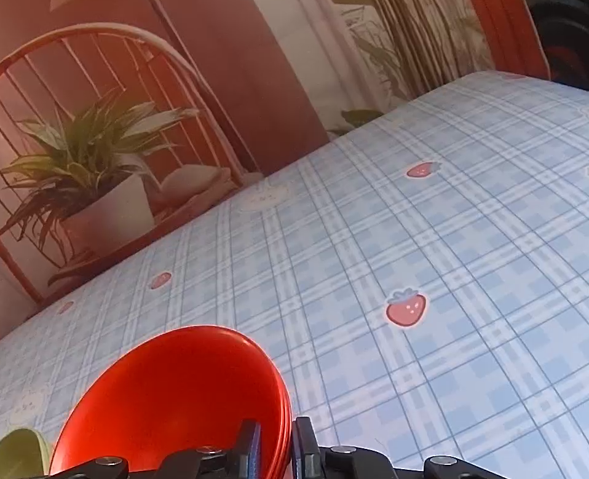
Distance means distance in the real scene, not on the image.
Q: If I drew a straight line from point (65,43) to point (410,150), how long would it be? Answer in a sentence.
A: My estimate is 459 mm.
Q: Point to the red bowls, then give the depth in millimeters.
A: (172,395), 194 mm
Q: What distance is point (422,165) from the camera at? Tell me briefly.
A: Roughly 389 mm from the viewpoint.
